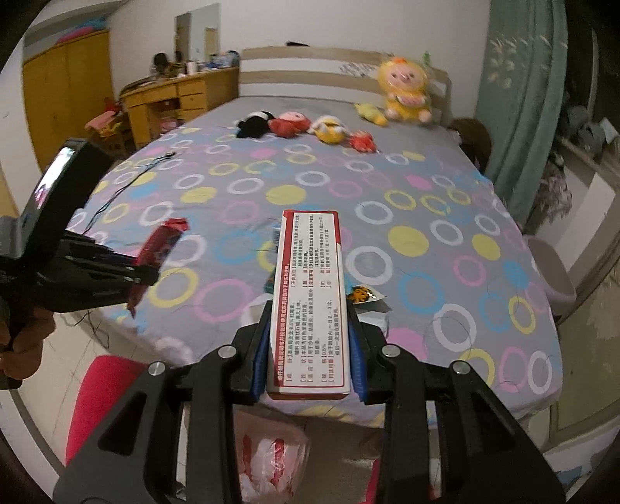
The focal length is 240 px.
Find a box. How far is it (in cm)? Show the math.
Location: (308, 302)
Opposite edges: (272, 304), (346, 304)
Span in pixels = 346 − 272 = 74 px
Actual span ≈ 3.3 cm
Distance from the camera = focal length × actual span / span in pixels = 240 × 3.3 / 74 = 10.7 cm
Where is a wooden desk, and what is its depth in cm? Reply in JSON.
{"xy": [173, 94], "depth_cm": 145.4}
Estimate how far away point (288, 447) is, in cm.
51.8
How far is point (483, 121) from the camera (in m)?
1.23
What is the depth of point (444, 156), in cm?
100.7
